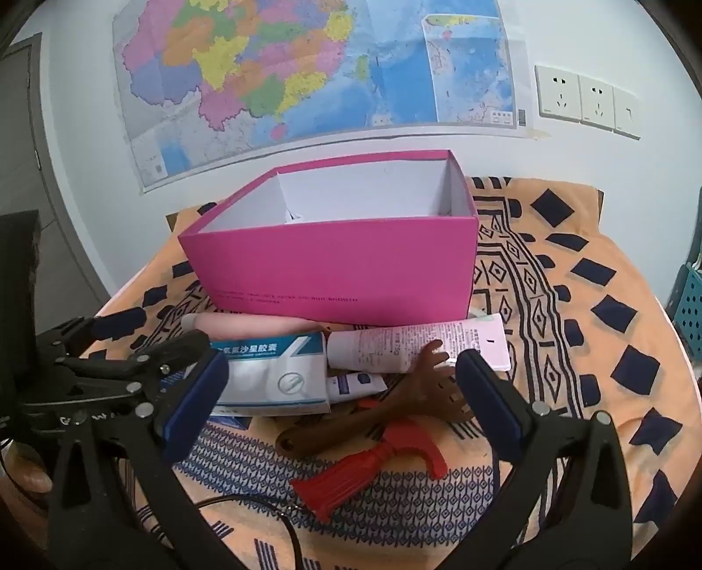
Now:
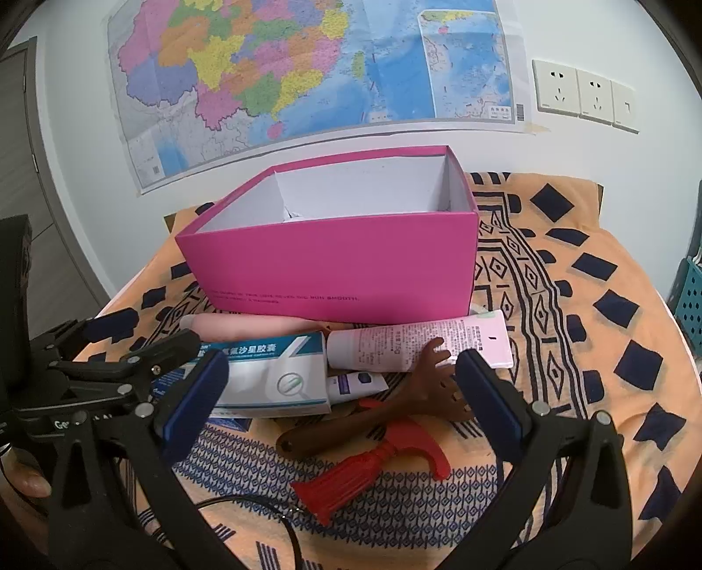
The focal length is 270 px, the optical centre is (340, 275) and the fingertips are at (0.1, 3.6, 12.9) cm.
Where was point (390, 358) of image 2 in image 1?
[389, 359]
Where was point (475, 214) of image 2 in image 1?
[475, 218]
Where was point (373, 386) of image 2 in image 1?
[372, 386]
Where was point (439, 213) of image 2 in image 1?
[440, 217]
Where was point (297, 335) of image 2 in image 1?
[298, 335]
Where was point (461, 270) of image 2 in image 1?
[461, 274]
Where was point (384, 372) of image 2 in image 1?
[383, 373]
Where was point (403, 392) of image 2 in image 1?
[401, 393]
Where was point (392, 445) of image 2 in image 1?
[390, 444]
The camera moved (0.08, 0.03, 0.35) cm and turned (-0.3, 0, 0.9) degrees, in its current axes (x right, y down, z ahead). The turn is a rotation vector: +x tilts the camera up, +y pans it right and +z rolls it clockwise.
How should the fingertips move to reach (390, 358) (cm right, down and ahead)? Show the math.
In image 1: (389, 359)
Lens distortion: small
With the camera's turn undone = (389, 359) rotated by (0.3, 0, -0.9) degrees = (390, 357)
Disparity in y = 357 - 358 = -1 px, too small to triangulate
Depth by eye ≈ 19.3 cm
Right of the camera ≈ 3.8 cm
Down from the camera ≈ 6.2 cm
Offset = (right, down, depth) - fingertips = (3.8, 6.2, 19.3) - (0.1, 3.6, 12.9) = (3.7, 2.6, 6.4) cm
Would closing now pinch that exact spot? no
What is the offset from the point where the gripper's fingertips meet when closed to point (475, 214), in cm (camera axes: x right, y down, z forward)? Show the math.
In image 1: (475, 218)
Lens distortion: too large to triangulate
Depth by eye ≈ 15.4 cm
Right of the camera ≈ 8.6 cm
Down from the camera ≈ -3.9 cm
Offset = (right, down, depth) - fingertips = (8.6, -3.9, 15.4) - (0.1, 3.6, 12.9) = (8.5, -7.5, 2.5) cm
Would closing now pinch that exact spot? no
